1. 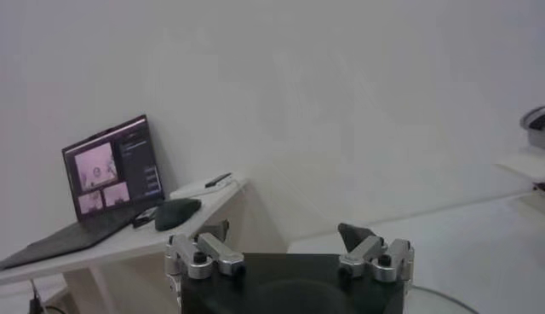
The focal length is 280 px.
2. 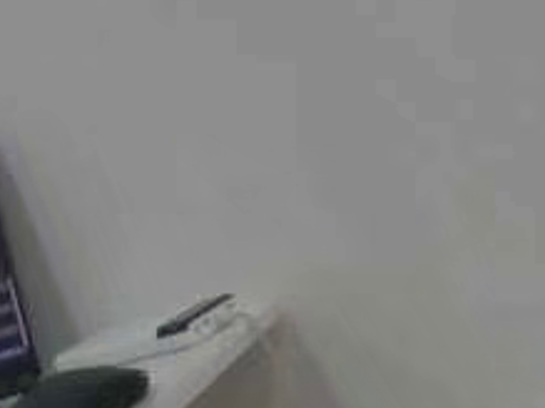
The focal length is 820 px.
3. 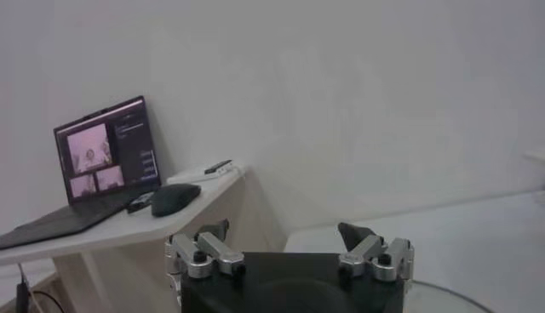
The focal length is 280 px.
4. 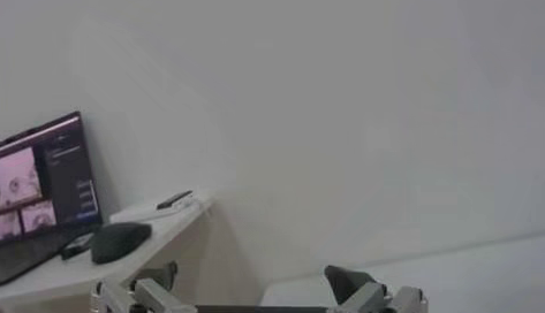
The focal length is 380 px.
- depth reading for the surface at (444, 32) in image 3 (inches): 22.0
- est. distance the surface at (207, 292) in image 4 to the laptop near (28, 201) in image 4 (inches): 18.4
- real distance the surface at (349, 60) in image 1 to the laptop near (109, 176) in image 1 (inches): 30.1
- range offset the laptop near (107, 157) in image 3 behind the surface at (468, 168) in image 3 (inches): 8.5
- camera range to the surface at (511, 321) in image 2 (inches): 27.0
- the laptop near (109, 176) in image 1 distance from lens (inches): 33.6
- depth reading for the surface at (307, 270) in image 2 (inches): 29.4
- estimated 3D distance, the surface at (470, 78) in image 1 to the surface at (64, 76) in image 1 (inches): 43.6
